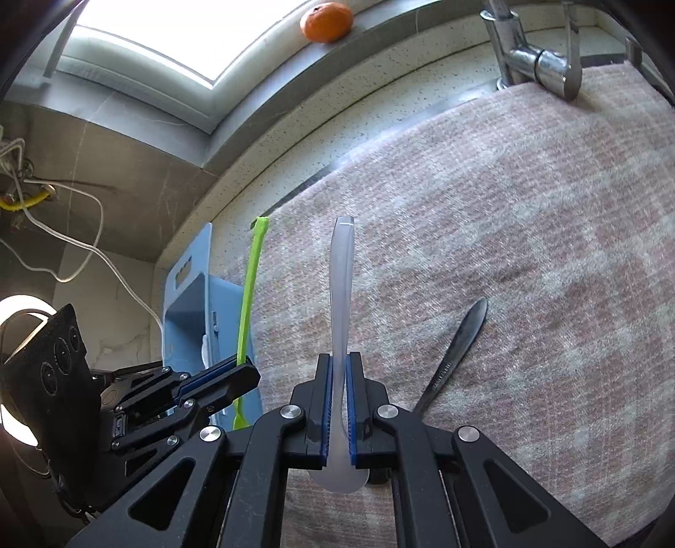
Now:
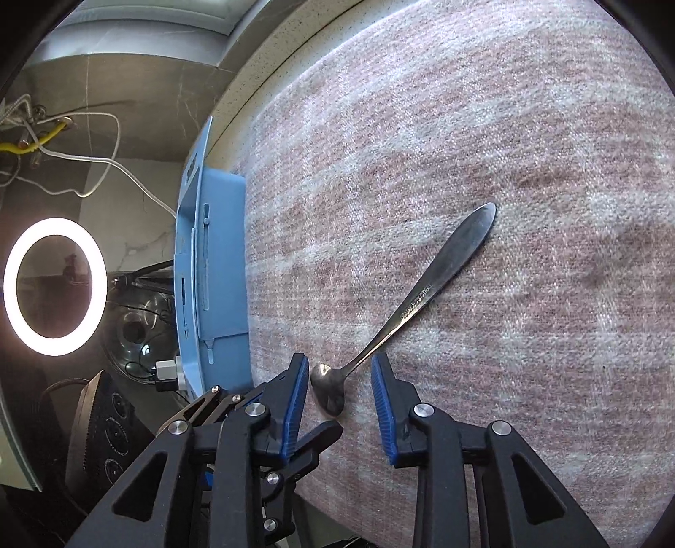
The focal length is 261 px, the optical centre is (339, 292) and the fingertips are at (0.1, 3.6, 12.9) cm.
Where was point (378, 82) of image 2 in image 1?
[383, 208]
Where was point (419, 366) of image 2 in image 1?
[453, 418]
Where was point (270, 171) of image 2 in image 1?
[280, 283]
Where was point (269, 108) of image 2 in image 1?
[269, 221]
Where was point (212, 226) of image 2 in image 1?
[221, 334]
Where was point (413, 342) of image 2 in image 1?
[445, 403]
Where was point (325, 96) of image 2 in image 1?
[332, 216]
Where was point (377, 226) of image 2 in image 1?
[401, 327]
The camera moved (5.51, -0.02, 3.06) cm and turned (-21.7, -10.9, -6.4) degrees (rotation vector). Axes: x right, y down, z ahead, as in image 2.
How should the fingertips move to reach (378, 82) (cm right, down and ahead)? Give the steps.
Same point in image 1: (383, 208)
Lens distortion: large, but it mostly cancels out here
With the camera's turn undone = (383, 208) rotated by (21.7, 10.9, 6.4) degrees = (473, 77)
Shift in x = 473 - 378 = 95 px
Pixels from centre = 473 - 339 = 134 px
Depth = (focal length * move right - pixels from centre * move ahead) / shift = (261 * 5.51 - 134 * 3.06) / 95 = (1438.11 - 410.04) / 95 = 1028.07 / 95 = 10.8 cm
Right of the camera: about 2.1 cm
Down from the camera: about -11.6 cm
From the fingertips = (right, down, depth) - fingertips = (2.1, -11.6, 10.8) - (0.1, 3.6, 12.9) = (2.0, -15.2, -2.1) cm
Between the fingers? no
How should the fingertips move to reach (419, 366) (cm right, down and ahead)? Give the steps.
Same point in image 1: (453, 418)
Lens distortion: too large to triangulate
Estimated depth: about 11.3 cm
Right of the camera: about 3.7 cm
Down from the camera: about 3.4 cm
From the fingertips = (right, down, depth) - fingertips = (3.7, 3.4, 11.3) - (0.1, 3.6, 12.9) = (3.6, -0.2, -1.6) cm
Between the fingers? maybe
